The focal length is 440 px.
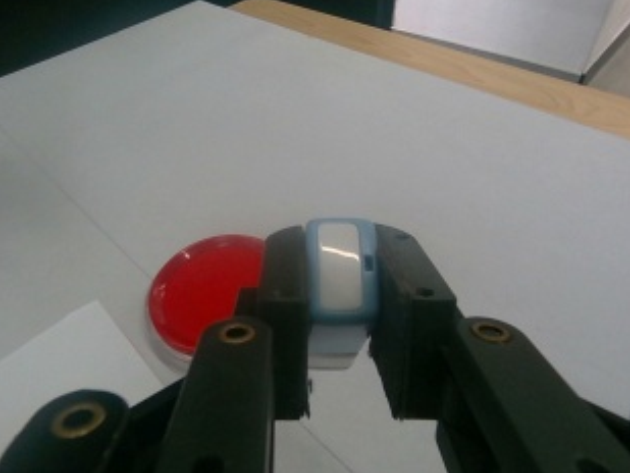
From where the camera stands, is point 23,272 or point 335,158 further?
point 335,158

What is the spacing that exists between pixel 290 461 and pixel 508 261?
15.6cm

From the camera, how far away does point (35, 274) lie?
0.26 meters

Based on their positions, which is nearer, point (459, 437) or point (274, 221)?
point (459, 437)

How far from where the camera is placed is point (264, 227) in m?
0.28

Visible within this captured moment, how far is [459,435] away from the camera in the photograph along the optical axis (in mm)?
70

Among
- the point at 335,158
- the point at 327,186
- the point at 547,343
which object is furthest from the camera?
the point at 335,158

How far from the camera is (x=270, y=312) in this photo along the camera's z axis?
7.4 centimetres

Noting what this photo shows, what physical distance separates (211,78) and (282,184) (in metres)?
0.18

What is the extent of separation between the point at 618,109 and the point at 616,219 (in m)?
0.17

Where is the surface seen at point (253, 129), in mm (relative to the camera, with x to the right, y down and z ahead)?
(-49, -85, 352)

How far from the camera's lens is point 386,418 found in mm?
191

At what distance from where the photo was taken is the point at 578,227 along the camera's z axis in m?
0.26

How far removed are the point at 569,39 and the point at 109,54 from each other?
1.47 metres

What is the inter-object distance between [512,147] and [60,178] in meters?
0.33

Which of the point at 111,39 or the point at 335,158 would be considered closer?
the point at 335,158

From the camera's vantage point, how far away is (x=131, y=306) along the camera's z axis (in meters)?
0.24

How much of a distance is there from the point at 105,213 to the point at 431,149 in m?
0.23

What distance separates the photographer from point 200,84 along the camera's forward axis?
16.10 inches

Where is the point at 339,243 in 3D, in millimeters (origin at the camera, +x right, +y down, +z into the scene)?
(5, 1, 93)

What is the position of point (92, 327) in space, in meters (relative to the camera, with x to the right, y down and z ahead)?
(-0.118, 0.048, 0.230)

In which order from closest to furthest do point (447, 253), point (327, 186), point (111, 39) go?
point (447, 253) < point (327, 186) < point (111, 39)

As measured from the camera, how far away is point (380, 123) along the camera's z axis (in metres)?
0.35
